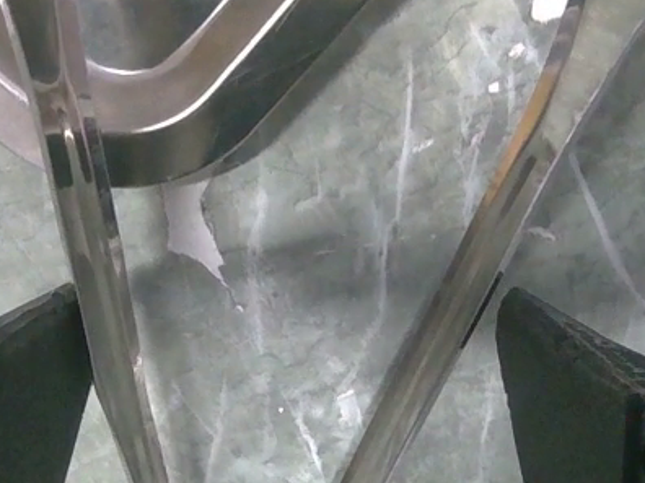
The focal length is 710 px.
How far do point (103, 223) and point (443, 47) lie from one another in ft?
0.250

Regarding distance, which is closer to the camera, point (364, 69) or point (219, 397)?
point (364, 69)

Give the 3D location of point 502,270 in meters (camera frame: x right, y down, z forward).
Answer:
(0.039, 0.006, 0.152)

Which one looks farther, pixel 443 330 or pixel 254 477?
pixel 254 477

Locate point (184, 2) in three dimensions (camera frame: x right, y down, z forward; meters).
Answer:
(-0.027, -0.046, 0.134)

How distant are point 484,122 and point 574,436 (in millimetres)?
63

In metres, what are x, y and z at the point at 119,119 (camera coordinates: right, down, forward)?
(-0.040, -0.024, 0.138)

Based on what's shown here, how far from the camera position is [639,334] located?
156 millimetres

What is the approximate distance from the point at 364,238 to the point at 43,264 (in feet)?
0.244

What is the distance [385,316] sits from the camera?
16.0 cm

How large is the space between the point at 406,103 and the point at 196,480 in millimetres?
113

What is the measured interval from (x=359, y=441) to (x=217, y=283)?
0.176ft

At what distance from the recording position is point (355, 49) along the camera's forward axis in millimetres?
136

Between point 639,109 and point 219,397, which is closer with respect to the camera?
point 639,109

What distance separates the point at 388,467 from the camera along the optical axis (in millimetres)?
178

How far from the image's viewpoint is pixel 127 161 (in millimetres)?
139

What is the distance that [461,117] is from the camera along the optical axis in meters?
0.140

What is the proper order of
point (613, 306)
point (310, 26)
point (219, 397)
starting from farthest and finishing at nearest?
1. point (219, 397)
2. point (613, 306)
3. point (310, 26)

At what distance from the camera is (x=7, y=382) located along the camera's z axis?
107mm

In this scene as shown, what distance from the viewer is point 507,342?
14.2 centimetres

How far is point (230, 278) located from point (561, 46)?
85 mm

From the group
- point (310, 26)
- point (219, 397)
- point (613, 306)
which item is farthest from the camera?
point (219, 397)

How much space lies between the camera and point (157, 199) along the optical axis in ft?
0.501
